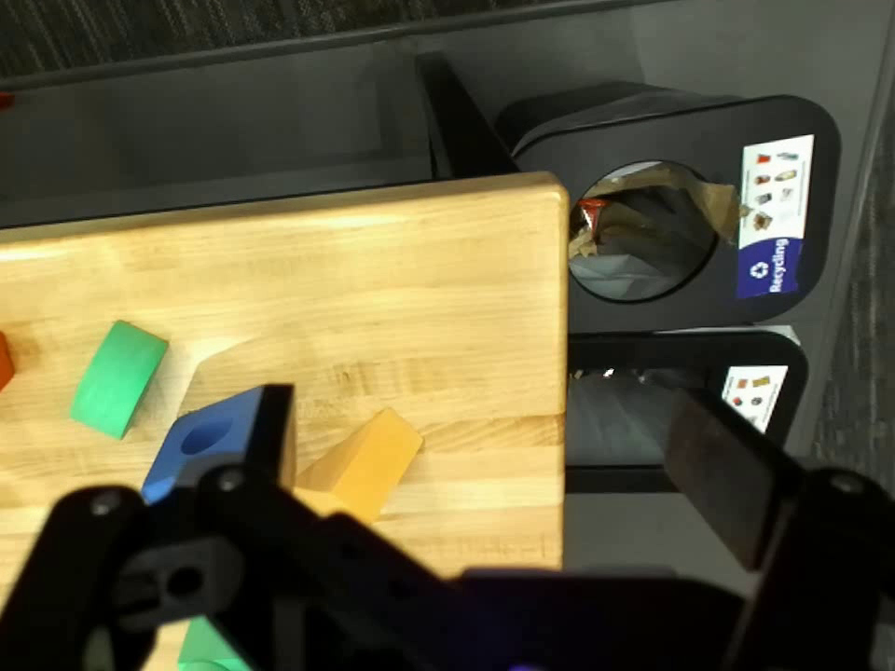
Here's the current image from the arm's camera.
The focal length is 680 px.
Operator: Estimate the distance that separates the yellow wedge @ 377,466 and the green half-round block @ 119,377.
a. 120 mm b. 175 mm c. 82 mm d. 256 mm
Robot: b
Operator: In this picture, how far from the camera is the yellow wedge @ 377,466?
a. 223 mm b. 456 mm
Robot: b
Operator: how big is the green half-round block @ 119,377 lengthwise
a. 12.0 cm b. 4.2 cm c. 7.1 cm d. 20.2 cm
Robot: c
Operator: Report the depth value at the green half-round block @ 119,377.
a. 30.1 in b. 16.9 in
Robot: b
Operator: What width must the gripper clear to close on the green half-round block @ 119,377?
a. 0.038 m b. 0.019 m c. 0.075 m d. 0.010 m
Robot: a
